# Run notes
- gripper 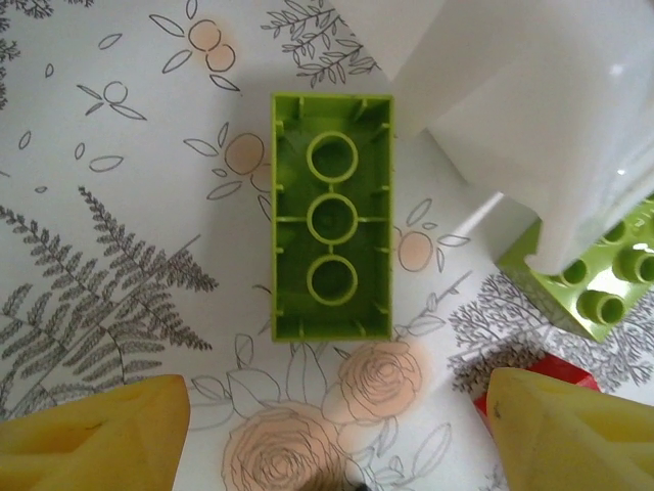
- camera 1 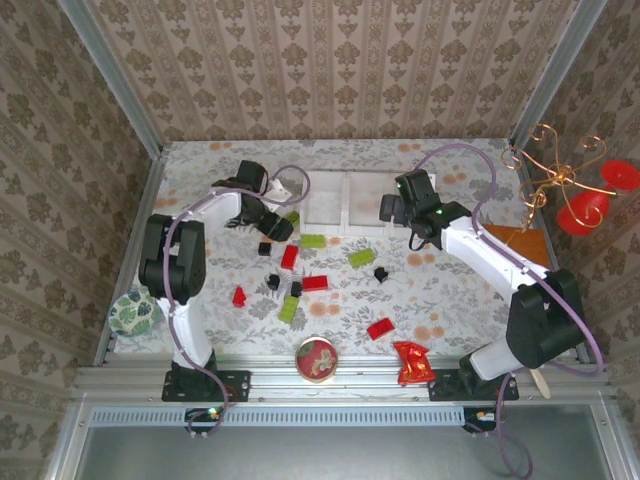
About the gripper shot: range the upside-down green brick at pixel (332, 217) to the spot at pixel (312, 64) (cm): 4.9
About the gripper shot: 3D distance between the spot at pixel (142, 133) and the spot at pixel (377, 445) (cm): 12.3
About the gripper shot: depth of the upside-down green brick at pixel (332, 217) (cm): 11.4
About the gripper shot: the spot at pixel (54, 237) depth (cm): 11.8
